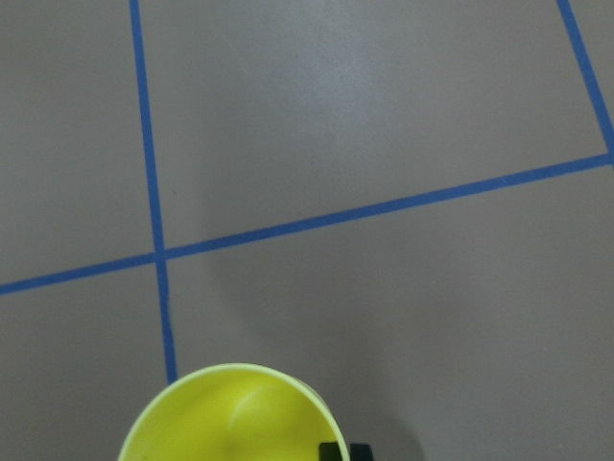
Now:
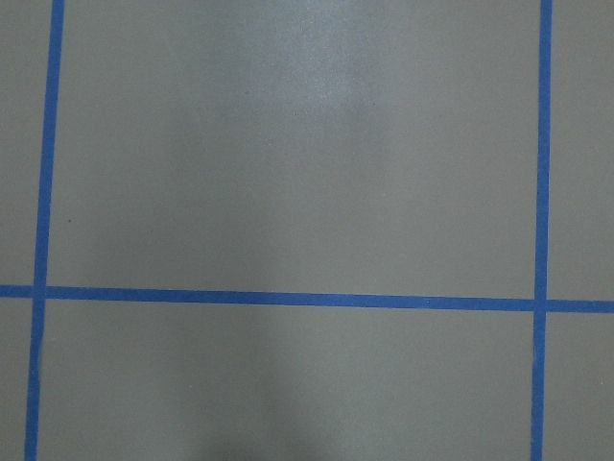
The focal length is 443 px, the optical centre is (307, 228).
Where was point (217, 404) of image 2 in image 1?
[329, 320]
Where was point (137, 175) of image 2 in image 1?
[221, 143]
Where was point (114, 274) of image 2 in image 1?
[218, 226]
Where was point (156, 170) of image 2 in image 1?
[236, 135]
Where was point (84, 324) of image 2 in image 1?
[201, 273]
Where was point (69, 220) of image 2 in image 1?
[174, 192]
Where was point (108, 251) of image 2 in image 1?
[210, 208]
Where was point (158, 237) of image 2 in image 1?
[248, 187]
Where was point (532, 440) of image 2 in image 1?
out of view
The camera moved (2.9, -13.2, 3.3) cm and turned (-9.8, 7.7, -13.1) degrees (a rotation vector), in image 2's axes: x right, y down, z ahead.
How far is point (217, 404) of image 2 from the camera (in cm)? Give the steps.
Same point in image 1: (329, 320)
Lens distortion: small
Without the rotation = (329, 320) rotated by (9.8, -7.7, 13.1) degrees = (257, 240)
Parallax in y = 240 - 404 = -164 px
Pixels from centre = 240 - 228 = 12 px
Depth = (focal length · move down - pixels from centre · move ahead) / parallax = (443 · (-13.2) - 12 · 3.3) / (-164) = (-5847.6 - 39.6) / (-164) = -5887.2 / (-164) = 35.9 cm
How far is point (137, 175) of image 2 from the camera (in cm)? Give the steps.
Same point in image 1: (221, 143)
Lens distortion: small
Without the rotation = (221, 143) rotated by (9.8, -7.7, 13.1) degrees = (184, 31)
Parallax in y = 31 - 175 = -144 px
Pixels from centre = 31 - 228 = -197 px
Depth = (focal length · move down - pixels from centre · move ahead) / parallax = (443 · (-13.2) - (-197) · 3.3) / (-144) = (-5847.6 - (-650.1)) / (-144) = -5197.5 / (-144) = 36.1 cm
